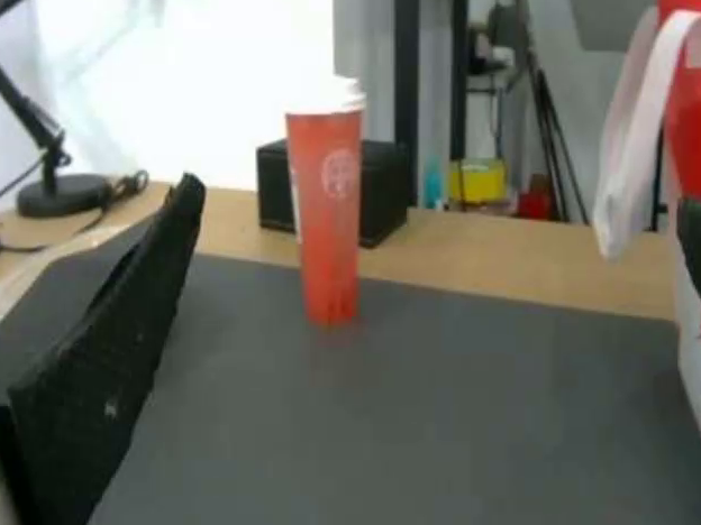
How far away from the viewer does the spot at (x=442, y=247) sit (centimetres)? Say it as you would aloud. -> seventy-six centimetres
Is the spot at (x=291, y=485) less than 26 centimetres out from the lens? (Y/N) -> N
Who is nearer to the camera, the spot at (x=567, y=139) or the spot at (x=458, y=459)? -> the spot at (x=458, y=459)
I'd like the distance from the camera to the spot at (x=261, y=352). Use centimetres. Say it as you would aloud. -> fifty-four centimetres
